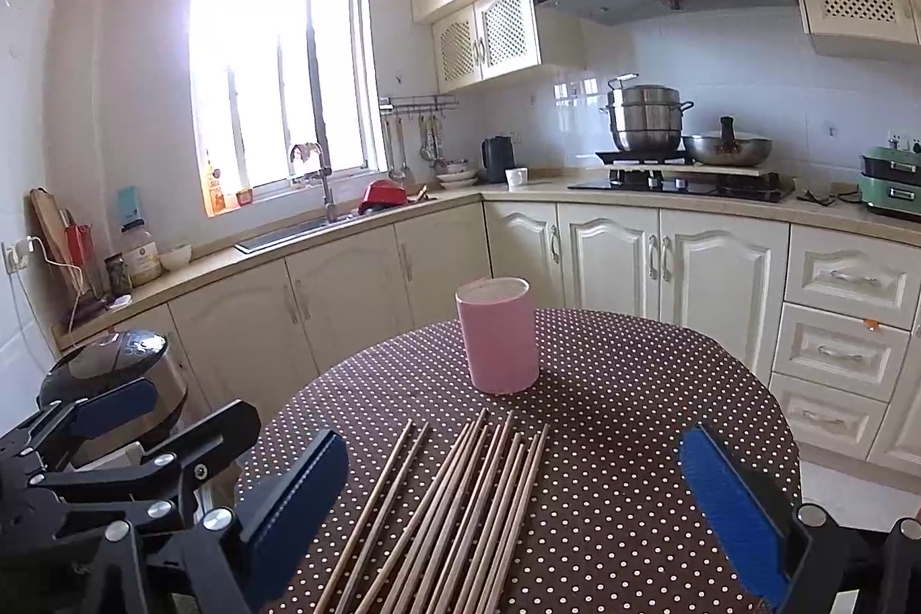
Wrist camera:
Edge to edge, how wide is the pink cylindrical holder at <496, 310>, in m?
0.078 m
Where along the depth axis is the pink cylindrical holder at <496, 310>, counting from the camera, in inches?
The camera is 16.7 in from the pink cylindrical holder at <496, 310>.
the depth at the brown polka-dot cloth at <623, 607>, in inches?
Approximately 8.2 in.
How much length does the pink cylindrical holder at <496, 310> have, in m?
I make the pink cylindrical holder at <496, 310> about 0.132 m.
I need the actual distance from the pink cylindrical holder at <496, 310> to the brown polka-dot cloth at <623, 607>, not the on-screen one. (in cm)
Looks like 30.1 cm.
